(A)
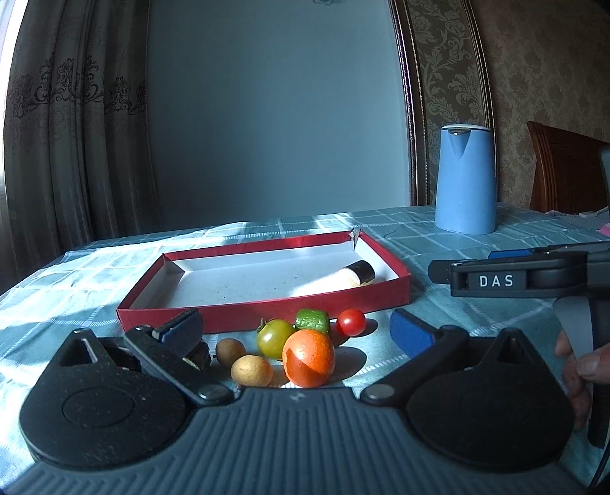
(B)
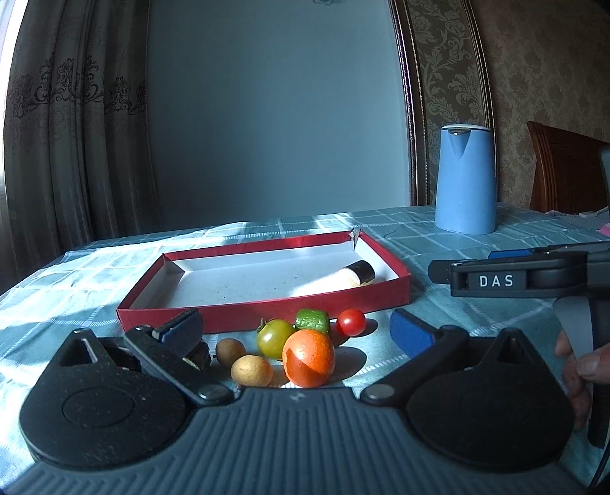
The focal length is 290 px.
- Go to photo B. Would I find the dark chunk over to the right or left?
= left
